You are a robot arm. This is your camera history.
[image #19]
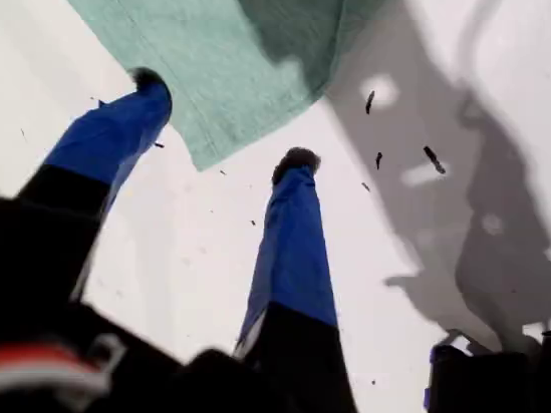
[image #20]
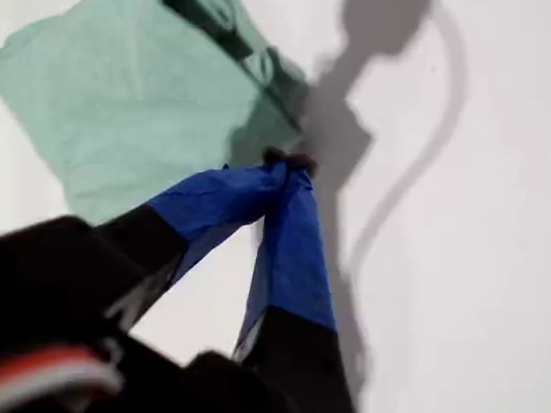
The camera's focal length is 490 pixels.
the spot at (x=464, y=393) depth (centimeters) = 31
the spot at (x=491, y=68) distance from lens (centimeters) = 26
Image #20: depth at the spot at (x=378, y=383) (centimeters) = 33
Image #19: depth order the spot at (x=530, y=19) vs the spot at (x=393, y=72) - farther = spot at (x=393, y=72)
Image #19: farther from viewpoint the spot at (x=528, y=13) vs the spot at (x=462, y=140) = spot at (x=462, y=140)
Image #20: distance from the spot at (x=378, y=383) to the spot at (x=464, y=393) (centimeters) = 5
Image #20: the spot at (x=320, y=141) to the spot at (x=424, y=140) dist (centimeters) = 6
